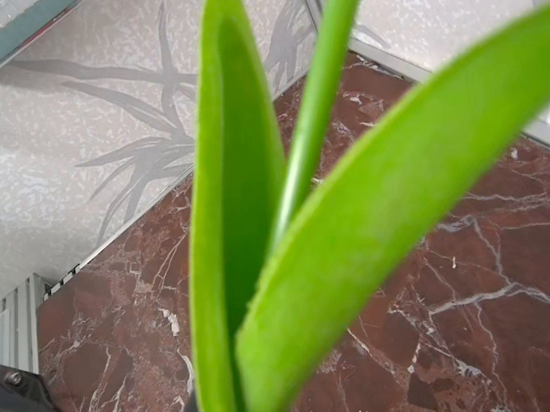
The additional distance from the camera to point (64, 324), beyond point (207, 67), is 547 mm.
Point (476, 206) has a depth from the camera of 457 mm.
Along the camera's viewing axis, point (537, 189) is 440 mm out.
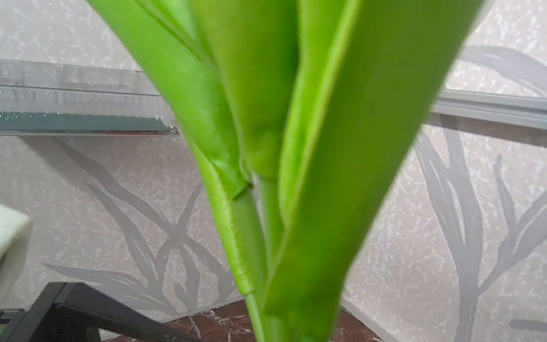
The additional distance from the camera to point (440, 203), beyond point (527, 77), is 106 mm.
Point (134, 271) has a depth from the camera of 686 mm.
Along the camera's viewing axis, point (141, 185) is 663 mm out.
